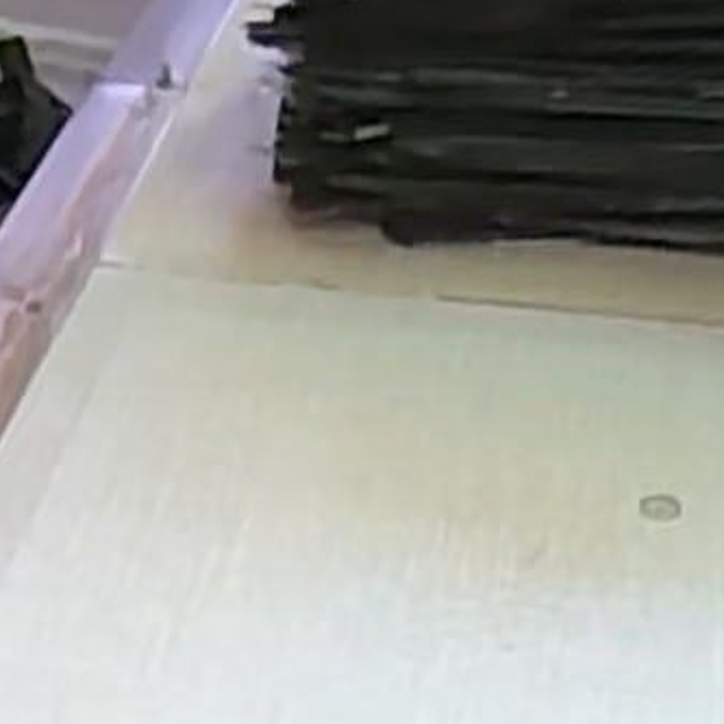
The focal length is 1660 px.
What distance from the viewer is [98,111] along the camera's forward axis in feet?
2.652

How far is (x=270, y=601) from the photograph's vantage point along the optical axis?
0.515 m

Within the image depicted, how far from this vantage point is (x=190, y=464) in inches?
22.89

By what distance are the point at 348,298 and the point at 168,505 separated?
0.149 m

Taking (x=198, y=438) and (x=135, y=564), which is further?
(x=198, y=438)

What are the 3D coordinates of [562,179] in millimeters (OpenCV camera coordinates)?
(80, -72, 673)

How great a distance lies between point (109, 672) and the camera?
1.613 feet

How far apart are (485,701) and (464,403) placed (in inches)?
6.16

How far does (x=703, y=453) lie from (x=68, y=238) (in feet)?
0.934

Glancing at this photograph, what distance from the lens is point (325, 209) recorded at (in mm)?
697

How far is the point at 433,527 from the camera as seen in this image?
552mm

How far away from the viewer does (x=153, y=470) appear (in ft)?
1.907

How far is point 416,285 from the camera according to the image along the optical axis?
2.238 ft

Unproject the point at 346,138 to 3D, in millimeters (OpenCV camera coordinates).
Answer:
(-6, -92, 695)

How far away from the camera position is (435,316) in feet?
2.189

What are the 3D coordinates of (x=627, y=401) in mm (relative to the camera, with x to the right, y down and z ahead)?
(97, 15, 613)

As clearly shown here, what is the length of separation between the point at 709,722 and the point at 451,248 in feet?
0.900

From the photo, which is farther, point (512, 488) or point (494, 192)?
point (494, 192)

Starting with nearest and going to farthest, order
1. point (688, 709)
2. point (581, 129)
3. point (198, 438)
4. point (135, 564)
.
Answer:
1. point (688, 709)
2. point (135, 564)
3. point (198, 438)
4. point (581, 129)

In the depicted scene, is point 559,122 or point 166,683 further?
point 559,122

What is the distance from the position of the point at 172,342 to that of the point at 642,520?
7.81 inches

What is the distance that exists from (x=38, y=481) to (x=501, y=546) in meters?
0.162

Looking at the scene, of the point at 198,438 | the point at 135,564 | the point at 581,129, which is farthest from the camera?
the point at 581,129
